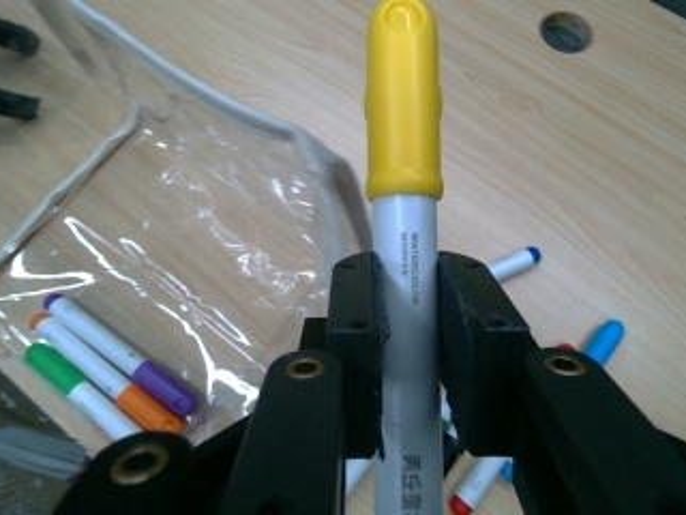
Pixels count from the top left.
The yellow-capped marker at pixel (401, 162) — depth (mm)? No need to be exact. Approximately 110 mm
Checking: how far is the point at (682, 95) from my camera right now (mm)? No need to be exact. Approximately 395 mm
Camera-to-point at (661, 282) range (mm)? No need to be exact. Approximately 341 mm
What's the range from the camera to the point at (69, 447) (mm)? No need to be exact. Approximately 317 mm
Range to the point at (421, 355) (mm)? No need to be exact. Approximately 101 mm
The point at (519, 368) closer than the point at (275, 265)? Yes
